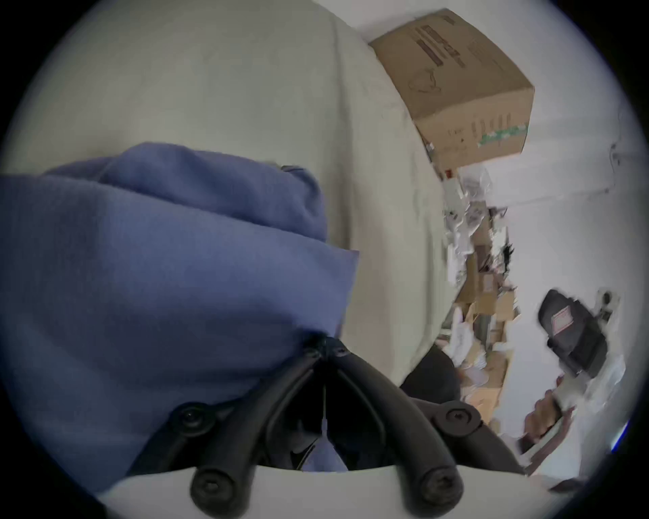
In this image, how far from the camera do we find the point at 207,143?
0.238ft

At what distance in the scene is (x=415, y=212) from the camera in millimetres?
279

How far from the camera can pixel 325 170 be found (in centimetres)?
13.2

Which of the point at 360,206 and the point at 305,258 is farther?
the point at 360,206

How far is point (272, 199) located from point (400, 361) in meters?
0.231

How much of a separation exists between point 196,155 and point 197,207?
0.079ft

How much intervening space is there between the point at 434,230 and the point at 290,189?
0.365 m

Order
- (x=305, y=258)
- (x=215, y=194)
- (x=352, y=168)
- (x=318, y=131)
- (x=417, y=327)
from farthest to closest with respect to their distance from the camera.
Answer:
(x=417, y=327) → (x=352, y=168) → (x=318, y=131) → (x=305, y=258) → (x=215, y=194)

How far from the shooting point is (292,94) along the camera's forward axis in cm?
11.6

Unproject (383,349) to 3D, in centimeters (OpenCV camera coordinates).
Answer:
(5.9, 9.1, 17.7)

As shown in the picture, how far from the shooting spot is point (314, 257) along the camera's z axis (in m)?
0.105

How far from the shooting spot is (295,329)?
94mm

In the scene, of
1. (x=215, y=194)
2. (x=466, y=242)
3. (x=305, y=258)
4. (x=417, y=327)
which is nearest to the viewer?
(x=215, y=194)

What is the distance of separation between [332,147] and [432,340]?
324mm

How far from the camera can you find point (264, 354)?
8.1cm

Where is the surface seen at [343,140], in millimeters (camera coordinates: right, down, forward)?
(18, -111, 156)

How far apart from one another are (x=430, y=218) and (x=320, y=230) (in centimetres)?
32.9

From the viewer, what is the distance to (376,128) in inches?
8.61

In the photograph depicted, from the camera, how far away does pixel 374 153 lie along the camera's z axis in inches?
7.82

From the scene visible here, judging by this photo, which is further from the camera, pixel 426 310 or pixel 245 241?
pixel 426 310

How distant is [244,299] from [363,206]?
12.8 cm

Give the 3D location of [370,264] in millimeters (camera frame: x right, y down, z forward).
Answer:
(40, 4, 163)
